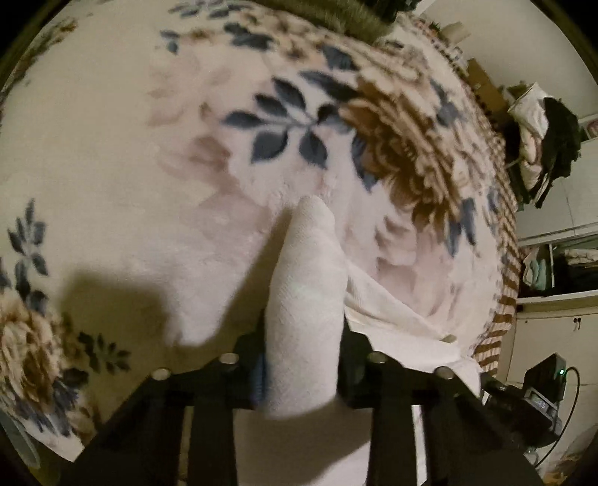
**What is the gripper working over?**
It is over a soft, pale fabric surface printed with flowers, like bedding.

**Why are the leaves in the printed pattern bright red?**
They're dark blue, not red.

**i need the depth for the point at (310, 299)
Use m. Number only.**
0.093

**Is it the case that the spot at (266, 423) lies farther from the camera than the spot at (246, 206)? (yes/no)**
No

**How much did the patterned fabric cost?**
I can't tell its price from the photo.

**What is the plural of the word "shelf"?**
Shelves.

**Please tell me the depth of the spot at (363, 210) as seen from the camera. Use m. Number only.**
0.141

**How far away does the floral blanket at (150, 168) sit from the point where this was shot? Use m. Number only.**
0.096

